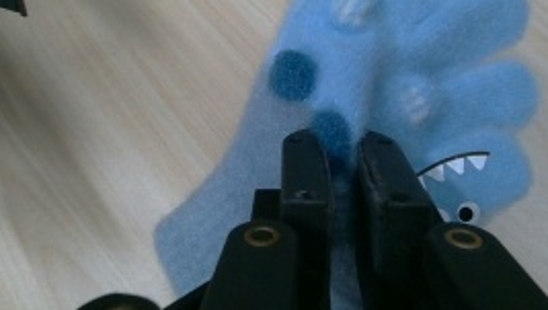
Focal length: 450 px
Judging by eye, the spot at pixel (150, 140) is 201 millimetres from the camera.
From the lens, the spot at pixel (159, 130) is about 202 millimetres away.
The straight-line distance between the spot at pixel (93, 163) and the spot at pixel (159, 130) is 33 millimetres.
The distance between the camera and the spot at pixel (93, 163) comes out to 203 millimetres.
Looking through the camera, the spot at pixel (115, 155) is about 202 millimetres away.
